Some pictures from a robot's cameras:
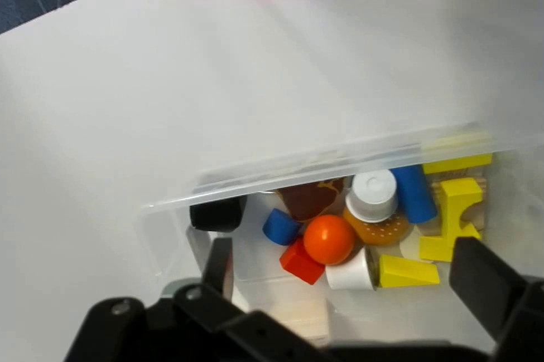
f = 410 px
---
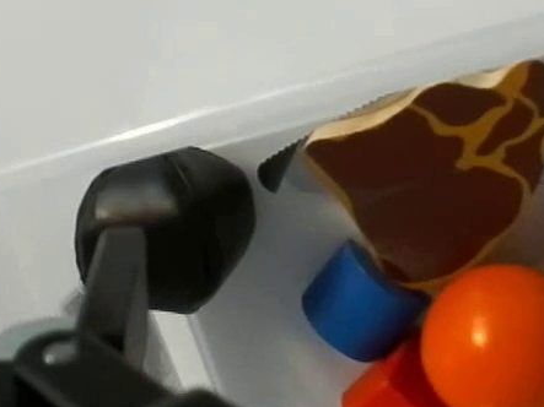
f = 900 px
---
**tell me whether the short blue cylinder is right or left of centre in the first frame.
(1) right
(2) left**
(1)

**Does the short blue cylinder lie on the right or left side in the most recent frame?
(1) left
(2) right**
(2)

